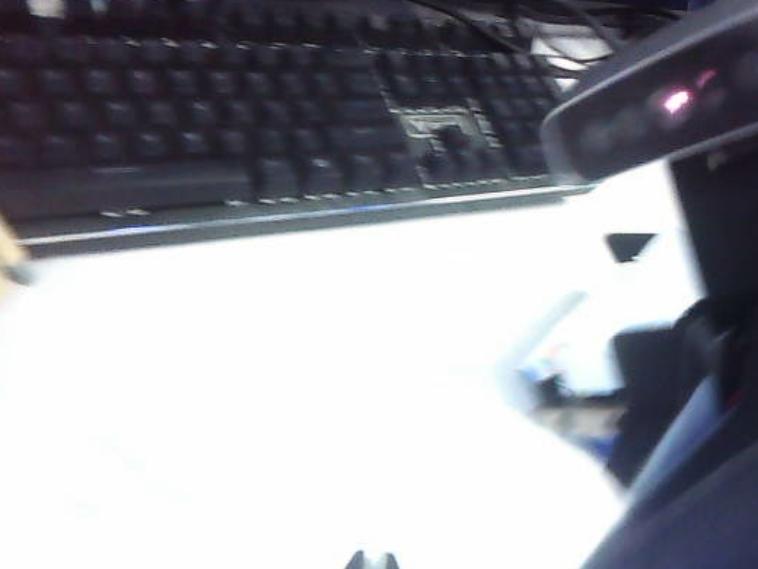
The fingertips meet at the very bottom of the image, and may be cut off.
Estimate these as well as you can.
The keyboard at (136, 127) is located 0.278 m from the end effector's fingertips.
